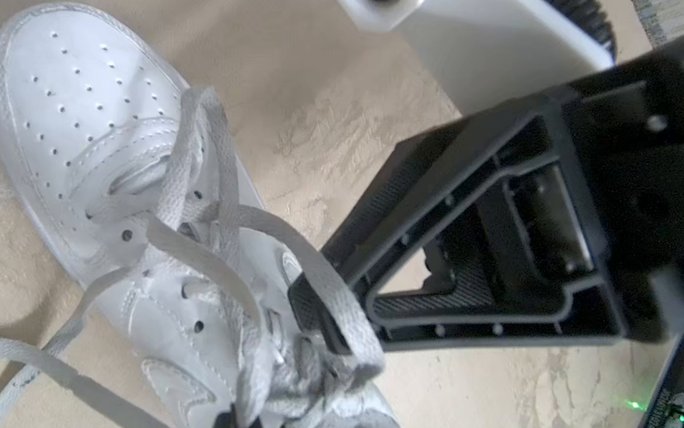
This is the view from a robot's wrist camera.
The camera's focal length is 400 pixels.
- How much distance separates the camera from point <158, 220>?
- The distance from the camera to point <158, 220> is 12.0 cm.
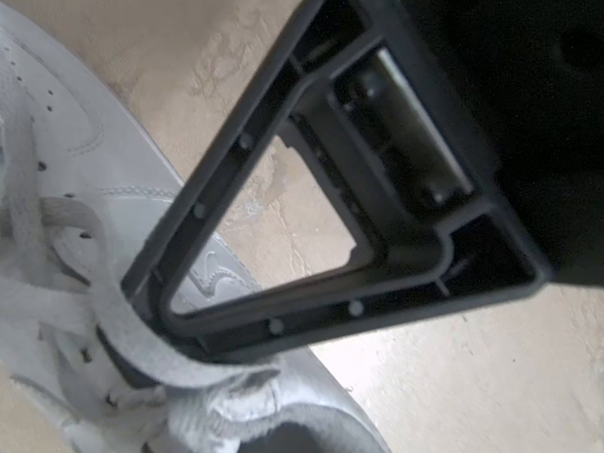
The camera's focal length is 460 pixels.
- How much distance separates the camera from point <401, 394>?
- The distance from the camera to point <401, 394> is 25.9 cm.
